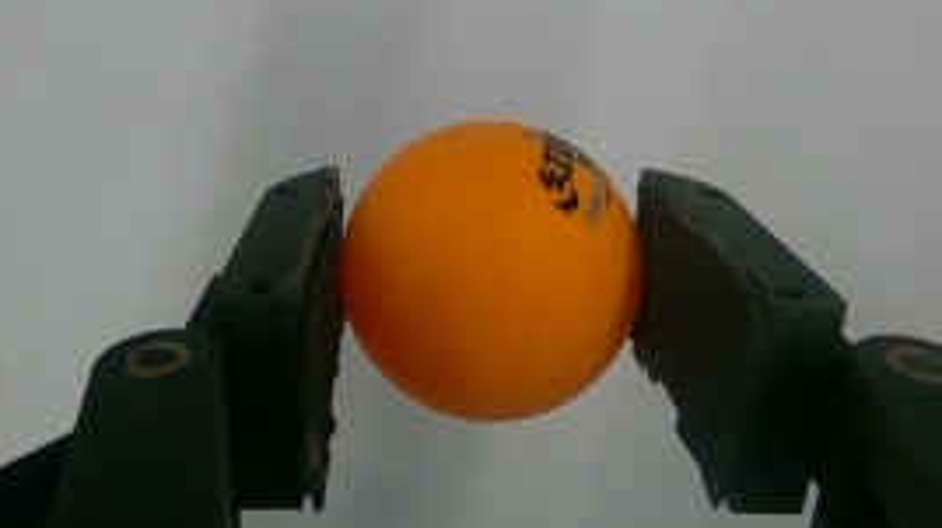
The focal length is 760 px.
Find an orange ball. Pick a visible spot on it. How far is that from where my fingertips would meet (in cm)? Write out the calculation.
Where the fingertips would meet: at (488, 232), depth ≈ 11.4 cm
Orange ball: at (492, 243), depth ≈ 8.0 cm
Forward = object depth − fingertip depth = 8.0 − 11.4 = -3.4 cm
Right of the fingertips ≈ -0.2 cm
Down from the fingertips ≈ -0.1 cm
Total distance = √(forward² + right² + down²) = √((-3.4)² + (-0.2)² + (-0.1)²) = 3.4 cm
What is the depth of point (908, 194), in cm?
20.6
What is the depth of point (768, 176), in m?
0.215
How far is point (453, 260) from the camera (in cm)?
8.0
